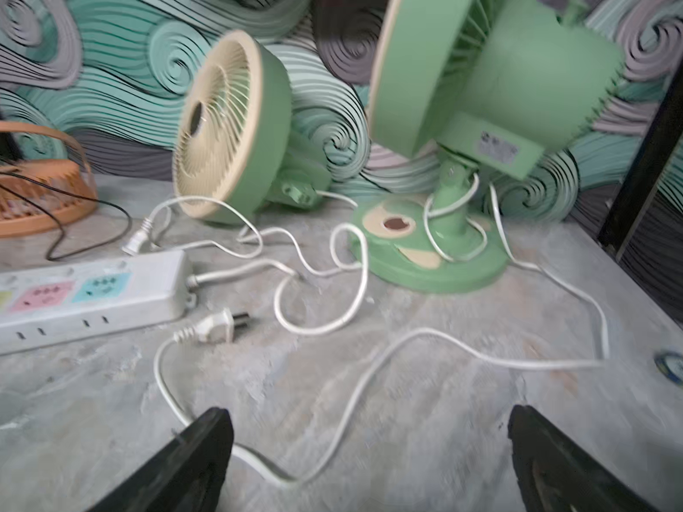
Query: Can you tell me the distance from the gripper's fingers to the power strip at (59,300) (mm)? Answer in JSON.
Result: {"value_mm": 320}
